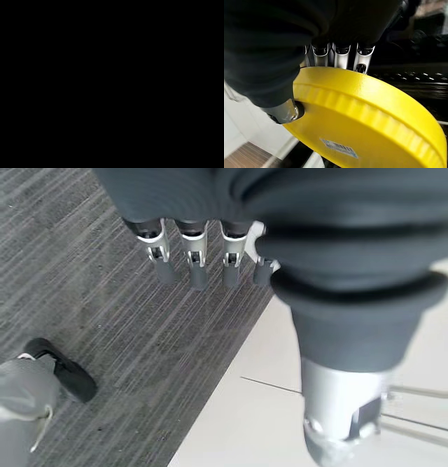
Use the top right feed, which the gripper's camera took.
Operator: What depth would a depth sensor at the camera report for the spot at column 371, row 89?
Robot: 0.077 m.
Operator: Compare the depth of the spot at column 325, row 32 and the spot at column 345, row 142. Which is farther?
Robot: The spot at column 345, row 142.
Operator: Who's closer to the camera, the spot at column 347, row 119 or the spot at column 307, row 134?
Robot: The spot at column 347, row 119.
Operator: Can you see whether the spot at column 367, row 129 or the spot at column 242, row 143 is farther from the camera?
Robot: The spot at column 242, row 143.
